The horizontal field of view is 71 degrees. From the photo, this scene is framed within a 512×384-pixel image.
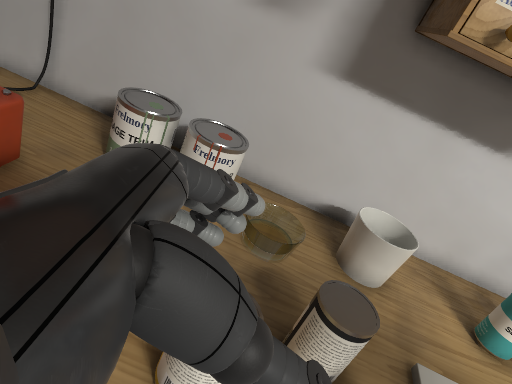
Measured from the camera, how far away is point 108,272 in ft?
0.204

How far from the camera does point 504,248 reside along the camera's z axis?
769 mm

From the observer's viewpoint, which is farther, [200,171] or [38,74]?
[38,74]

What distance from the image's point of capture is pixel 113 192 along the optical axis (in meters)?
0.078

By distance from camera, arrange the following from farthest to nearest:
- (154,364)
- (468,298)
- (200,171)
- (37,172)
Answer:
1. (468,298)
2. (37,172)
3. (154,364)
4. (200,171)

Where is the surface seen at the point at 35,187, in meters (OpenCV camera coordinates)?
(-0.046, -0.001, 0.074)

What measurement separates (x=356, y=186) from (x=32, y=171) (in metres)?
0.595

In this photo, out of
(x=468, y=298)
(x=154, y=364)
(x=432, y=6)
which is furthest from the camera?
(x=468, y=298)

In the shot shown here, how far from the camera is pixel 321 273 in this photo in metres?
0.621

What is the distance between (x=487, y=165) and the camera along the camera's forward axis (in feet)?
2.293

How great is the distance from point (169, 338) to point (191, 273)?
15 mm

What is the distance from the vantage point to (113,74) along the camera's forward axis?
0.747 m

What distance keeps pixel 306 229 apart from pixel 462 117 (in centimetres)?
35.8

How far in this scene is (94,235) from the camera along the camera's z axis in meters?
0.065

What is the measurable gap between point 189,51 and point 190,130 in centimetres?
20.3

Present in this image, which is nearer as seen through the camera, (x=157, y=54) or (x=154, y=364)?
(x=154, y=364)

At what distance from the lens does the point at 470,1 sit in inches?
17.17

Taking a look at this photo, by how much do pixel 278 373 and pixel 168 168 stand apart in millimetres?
63

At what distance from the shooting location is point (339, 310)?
38.9 centimetres

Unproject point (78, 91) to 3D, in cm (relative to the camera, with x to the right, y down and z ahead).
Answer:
(-38.4, -21.7, 77.7)

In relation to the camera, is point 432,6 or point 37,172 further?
point 432,6

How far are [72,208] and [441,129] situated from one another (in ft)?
2.426

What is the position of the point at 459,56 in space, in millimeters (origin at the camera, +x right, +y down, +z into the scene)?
(354, -236, 626)
